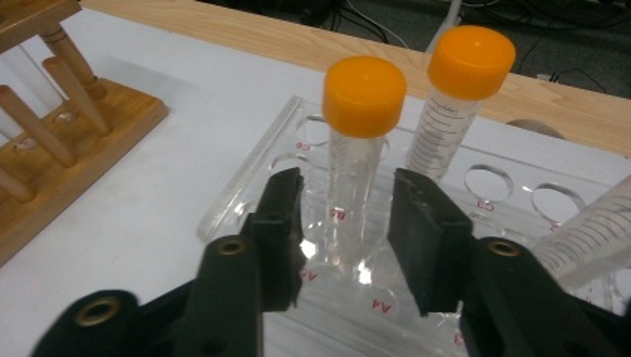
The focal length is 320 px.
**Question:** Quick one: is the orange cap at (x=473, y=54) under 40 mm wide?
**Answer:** Yep

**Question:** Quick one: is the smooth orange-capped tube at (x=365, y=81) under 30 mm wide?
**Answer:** Yep

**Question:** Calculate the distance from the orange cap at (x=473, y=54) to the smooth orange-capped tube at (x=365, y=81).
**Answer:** The real-world distance between the orange cap at (x=473, y=54) and the smooth orange-capped tube at (x=365, y=81) is approximately 32 mm.

